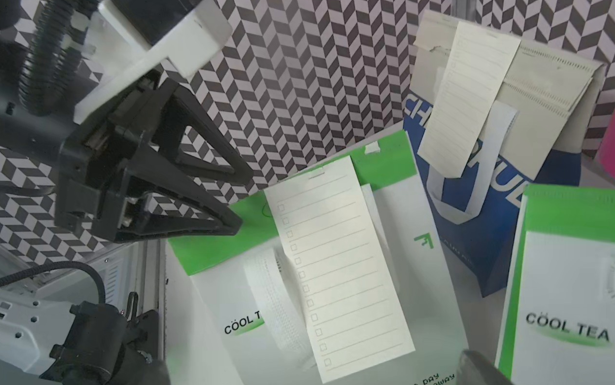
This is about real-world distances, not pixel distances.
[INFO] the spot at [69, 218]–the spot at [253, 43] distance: 45 cm.
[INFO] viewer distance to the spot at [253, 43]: 56 cm.
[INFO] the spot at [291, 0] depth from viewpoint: 54 cm.
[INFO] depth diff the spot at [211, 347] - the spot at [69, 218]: 29 cm.
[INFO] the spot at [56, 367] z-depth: 35 cm.
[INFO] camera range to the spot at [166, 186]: 19 cm.
